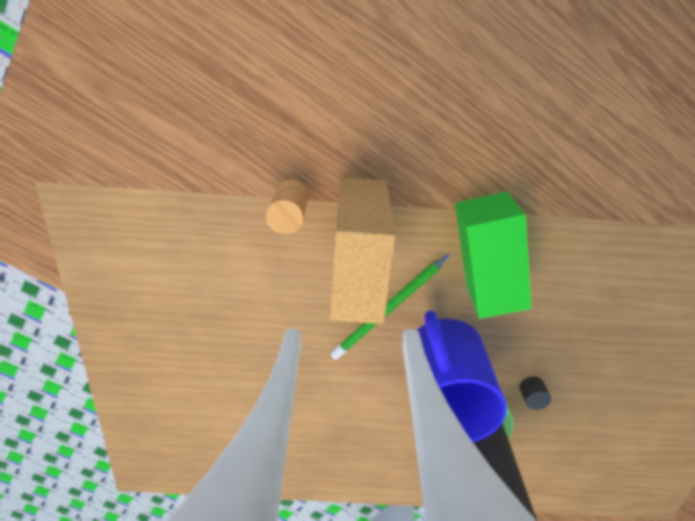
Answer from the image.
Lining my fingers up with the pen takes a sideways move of 0.03 metres to the right.
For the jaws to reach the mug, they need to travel 0.09 metres to the right, 0.14 metres down and 0.14 metres forward.
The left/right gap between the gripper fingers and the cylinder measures 0.05 metres to the left.
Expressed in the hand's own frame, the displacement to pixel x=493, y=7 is 0.09 metres to the right, 0.11 metres up and 0.21 metres forward.
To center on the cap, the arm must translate right.
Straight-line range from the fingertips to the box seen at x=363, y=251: 0.11 metres.
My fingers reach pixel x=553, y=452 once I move 0.22 metres to the right, 0.32 metres down and 0.21 metres forward.
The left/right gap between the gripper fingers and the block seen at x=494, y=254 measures 0.10 metres to the right.
